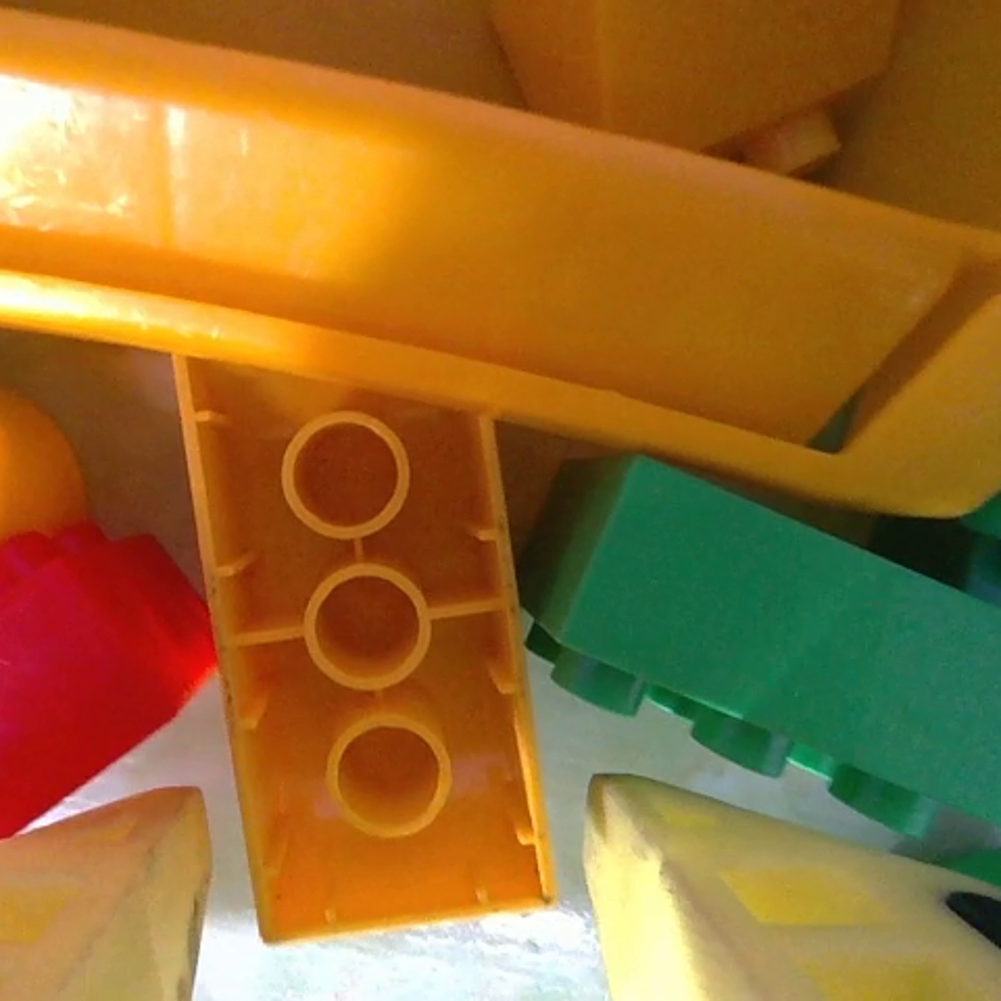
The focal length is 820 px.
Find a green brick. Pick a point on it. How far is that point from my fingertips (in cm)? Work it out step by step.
Where the fingertips would meet: at (396, 820), depth ≈ 9.3 cm
Green brick: at (803, 651), depth ≈ 7.6 cm
Forward = object depth − fingertip depth = 7.6 − 9.3 = -1.7 cm
Right of the fingertips ≈ 3.8 cm
Down from the fingertips ≈ -2.2 cm
Total distance = √(forward² + right² + down²) = √((-1.7)² + 3.8² + (-2.2)²) = 4.7 cm
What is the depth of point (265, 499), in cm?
9.1
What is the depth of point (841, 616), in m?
0.076
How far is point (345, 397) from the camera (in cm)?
8.8
